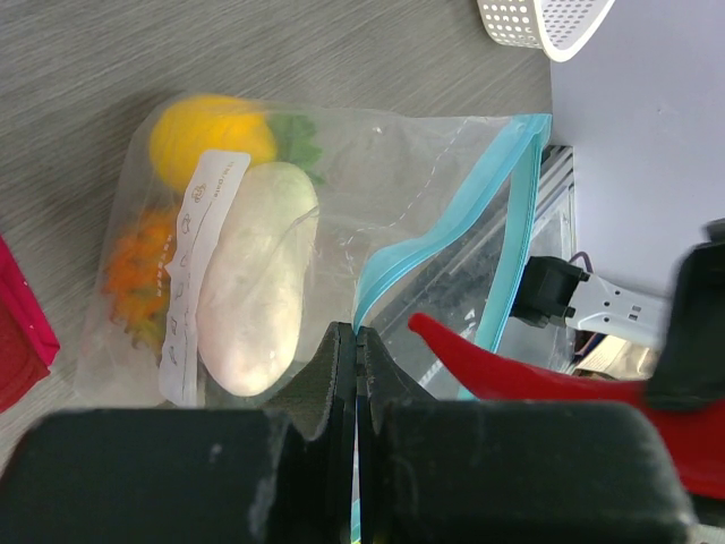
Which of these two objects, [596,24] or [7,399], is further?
[596,24]

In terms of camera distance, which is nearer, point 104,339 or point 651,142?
point 104,339

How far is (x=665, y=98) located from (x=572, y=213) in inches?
10.12

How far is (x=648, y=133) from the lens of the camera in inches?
26.53

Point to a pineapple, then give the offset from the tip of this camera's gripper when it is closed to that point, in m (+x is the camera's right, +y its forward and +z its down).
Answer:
(214, 133), offset (-0.079, 0.095, -0.096)

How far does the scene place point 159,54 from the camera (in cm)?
29.6

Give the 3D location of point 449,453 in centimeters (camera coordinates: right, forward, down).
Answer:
(0.6, 3.2, 1.3)

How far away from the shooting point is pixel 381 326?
0.532 m

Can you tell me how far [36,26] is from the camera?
0.823 feet

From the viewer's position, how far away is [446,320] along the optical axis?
620mm

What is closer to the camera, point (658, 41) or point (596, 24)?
point (596, 24)

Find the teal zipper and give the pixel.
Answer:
(391,263)

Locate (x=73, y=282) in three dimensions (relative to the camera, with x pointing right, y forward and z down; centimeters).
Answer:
(-19.6, 29.7, 0.6)

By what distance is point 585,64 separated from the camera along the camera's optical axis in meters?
0.667

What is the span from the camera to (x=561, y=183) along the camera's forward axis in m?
0.776

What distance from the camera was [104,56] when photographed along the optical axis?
0.276 m

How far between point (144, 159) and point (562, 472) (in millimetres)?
310

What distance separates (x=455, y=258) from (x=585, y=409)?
0.579m

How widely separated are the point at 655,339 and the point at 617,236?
1.338 feet

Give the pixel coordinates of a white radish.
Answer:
[261, 278]
